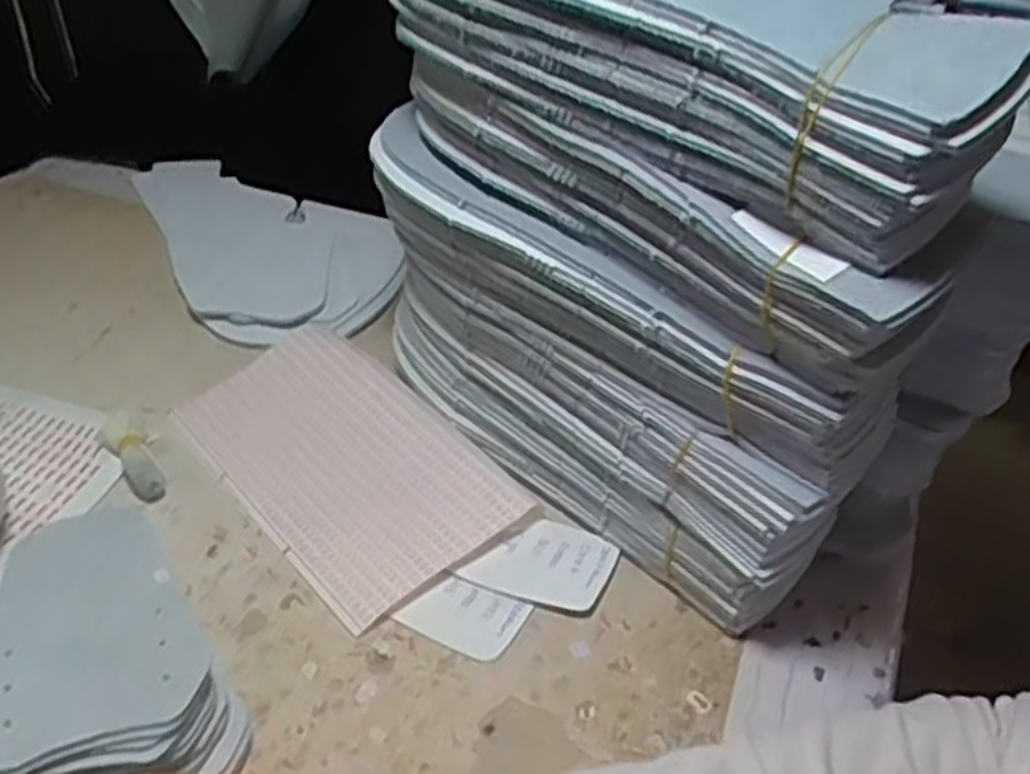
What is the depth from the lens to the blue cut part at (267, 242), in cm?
69.7
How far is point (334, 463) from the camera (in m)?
0.509
